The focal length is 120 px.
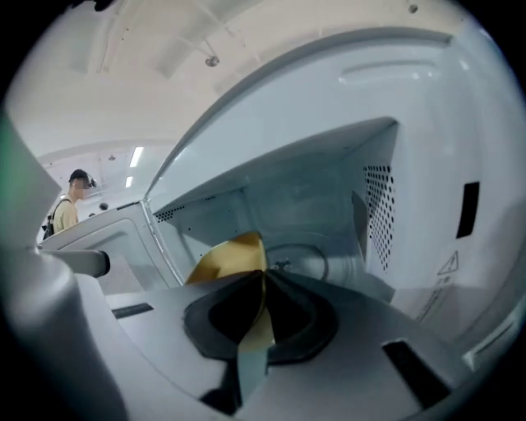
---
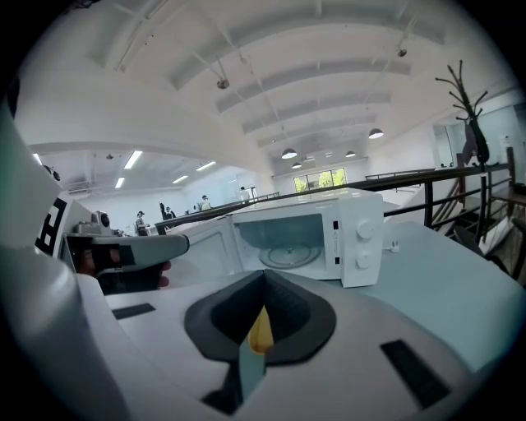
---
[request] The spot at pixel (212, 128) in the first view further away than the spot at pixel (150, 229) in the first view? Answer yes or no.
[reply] no
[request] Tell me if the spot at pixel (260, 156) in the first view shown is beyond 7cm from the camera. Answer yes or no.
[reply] no
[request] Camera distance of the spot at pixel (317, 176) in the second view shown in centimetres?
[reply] 579.1cm
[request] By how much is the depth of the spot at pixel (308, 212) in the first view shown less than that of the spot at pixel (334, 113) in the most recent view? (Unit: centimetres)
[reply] 316.6cm
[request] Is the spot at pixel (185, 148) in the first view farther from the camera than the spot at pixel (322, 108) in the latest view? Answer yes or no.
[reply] no
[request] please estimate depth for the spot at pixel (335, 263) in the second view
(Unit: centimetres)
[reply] 30.4cm
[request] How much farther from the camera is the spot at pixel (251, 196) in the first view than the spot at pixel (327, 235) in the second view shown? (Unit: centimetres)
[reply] 7.7cm
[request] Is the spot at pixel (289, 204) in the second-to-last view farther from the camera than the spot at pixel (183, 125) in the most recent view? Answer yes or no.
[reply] no
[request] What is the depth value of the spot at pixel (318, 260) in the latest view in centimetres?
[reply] 38.0cm
